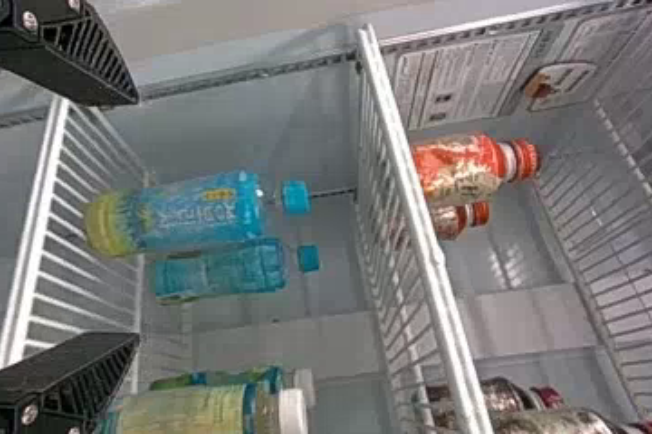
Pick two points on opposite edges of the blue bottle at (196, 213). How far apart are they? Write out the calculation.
Real size: about 20.6 cm
Opposite edges: (87, 232), (308, 195)
Apparent size = sqrt((308 - 87)^2 + (232 - 195)^2) = 224 px
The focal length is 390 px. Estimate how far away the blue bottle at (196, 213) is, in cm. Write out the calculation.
Depth = focal length * real size / apparent size = 390 * 20.6 / 224 = 35.9 cm
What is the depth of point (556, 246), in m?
0.578
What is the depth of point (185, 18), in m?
0.342
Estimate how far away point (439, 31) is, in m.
0.375
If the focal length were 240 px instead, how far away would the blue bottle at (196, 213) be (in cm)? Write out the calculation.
Depth = focal length * real size / apparent size = 240 * 20.6 / 224 = 22.1 cm
